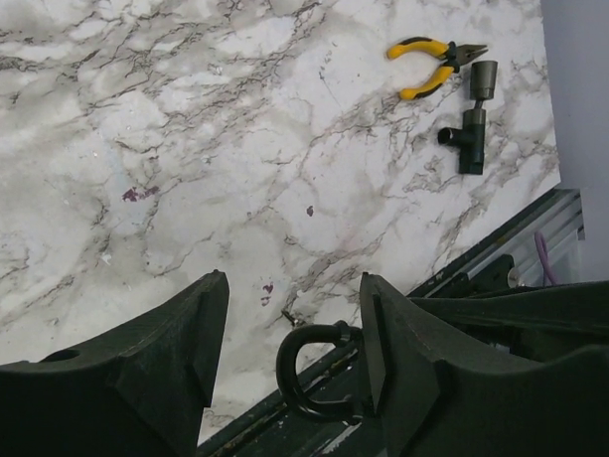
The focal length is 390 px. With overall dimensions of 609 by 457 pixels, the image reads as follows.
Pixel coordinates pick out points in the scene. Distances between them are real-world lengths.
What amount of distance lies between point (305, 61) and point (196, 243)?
184 mm

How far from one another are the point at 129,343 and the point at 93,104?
233 mm

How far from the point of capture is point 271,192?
33.6 cm

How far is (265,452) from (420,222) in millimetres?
286

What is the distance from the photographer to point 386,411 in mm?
101

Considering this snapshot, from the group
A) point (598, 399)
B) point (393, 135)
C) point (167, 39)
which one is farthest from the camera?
point (393, 135)

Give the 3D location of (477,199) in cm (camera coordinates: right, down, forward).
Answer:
(22.2, -3.8, 49.4)

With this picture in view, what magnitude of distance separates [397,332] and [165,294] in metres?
0.244

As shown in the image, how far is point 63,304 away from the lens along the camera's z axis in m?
0.261

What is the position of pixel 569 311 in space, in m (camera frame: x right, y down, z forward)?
(0.110, 0.034, 0.158)

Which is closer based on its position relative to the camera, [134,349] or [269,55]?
[134,349]

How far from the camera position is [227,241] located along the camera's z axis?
31.9cm

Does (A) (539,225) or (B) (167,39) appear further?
(A) (539,225)

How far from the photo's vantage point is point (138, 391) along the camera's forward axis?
7.2 cm

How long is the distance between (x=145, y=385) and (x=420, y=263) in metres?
0.408

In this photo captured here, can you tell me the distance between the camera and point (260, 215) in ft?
1.092

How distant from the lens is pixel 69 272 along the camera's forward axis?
261 millimetres

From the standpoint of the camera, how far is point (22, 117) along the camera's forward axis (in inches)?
9.46

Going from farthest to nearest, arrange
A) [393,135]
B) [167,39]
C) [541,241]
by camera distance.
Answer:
[541,241]
[393,135]
[167,39]

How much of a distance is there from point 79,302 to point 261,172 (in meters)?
0.166

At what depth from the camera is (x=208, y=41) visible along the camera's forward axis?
0.296 meters

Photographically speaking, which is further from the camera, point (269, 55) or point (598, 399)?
point (269, 55)

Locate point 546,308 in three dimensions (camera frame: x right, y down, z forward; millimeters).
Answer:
(105, 34, 164)
